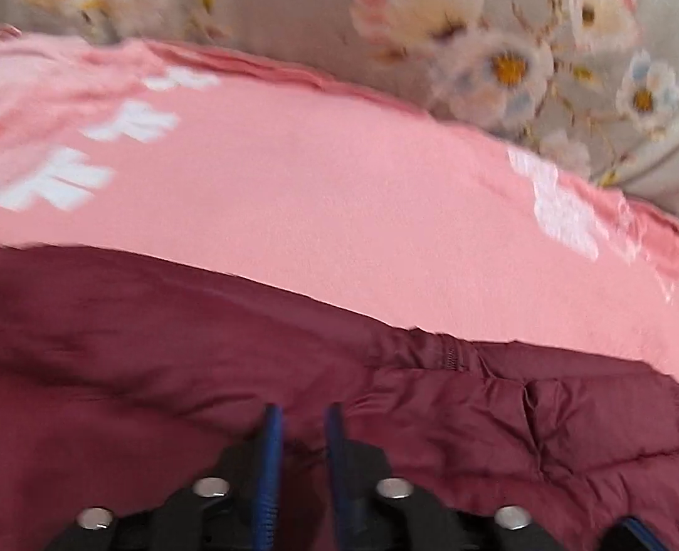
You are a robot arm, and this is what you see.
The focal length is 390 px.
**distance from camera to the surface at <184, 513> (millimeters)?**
59 mm.

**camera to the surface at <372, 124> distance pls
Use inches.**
19.8 in.

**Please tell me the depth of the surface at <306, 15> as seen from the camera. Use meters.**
0.464 m.

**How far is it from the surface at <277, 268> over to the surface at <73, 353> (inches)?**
6.5 in.

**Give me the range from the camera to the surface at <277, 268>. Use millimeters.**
268 mm.

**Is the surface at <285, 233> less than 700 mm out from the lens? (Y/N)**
Y.

